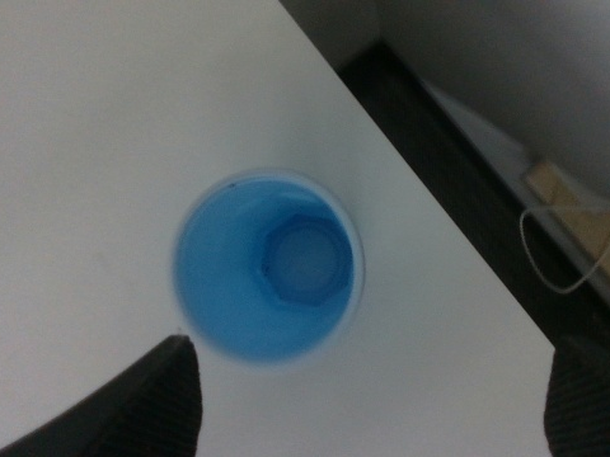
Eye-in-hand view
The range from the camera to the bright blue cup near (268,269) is 27.2cm.
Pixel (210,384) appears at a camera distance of 27.7cm.
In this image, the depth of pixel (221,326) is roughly 21.3cm.
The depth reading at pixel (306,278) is 26.9cm.
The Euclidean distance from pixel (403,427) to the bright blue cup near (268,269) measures 9.5cm.
